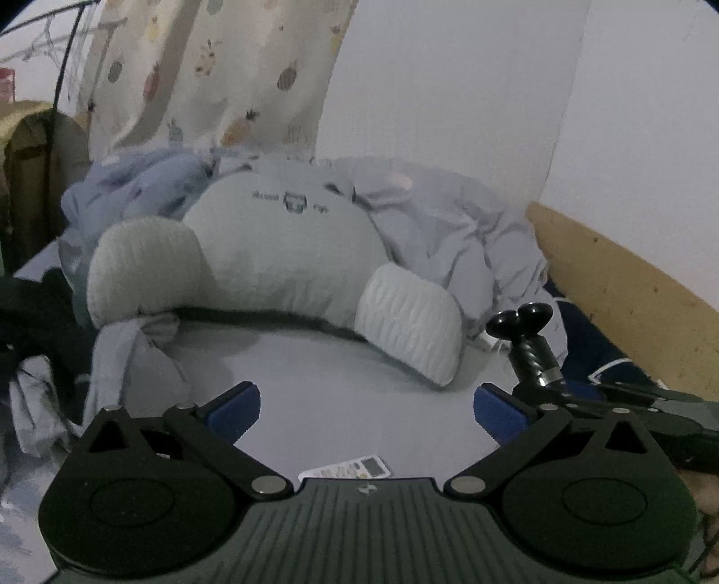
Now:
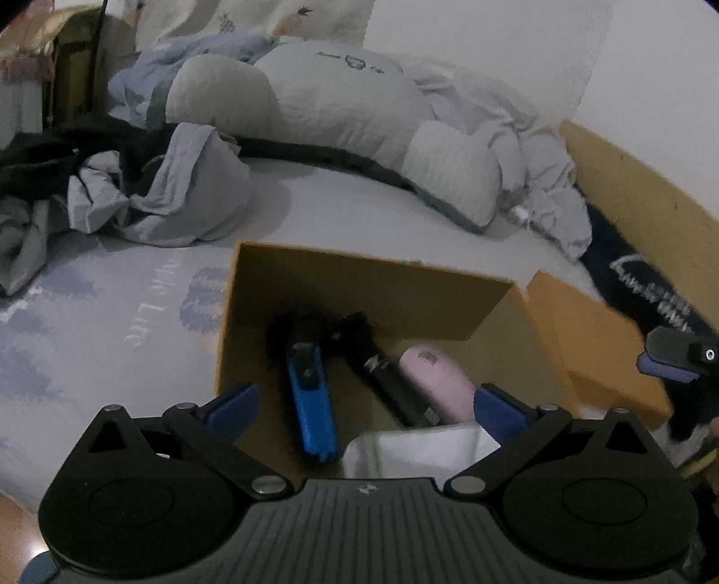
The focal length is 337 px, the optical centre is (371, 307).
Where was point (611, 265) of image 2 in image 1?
[591, 378]
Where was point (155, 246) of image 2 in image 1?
hidden
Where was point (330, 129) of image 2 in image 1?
[271, 293]
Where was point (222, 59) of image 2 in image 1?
[142, 228]
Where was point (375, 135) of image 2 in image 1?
[321, 296]
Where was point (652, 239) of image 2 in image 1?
[633, 329]
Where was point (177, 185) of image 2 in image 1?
hidden
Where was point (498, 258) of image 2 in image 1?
[463, 418]
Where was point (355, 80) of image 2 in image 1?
[295, 228]
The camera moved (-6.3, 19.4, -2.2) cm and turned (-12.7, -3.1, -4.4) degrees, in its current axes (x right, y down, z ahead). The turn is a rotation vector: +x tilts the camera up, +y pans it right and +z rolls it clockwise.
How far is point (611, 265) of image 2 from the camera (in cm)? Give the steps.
In image 1: (591, 378)
Lens distortion: too large to triangulate
Depth by eye ~ 77.0 cm
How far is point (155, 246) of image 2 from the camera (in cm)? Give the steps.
In image 1: hidden, so can't triangulate
Depth by eye ~ 37.6 cm
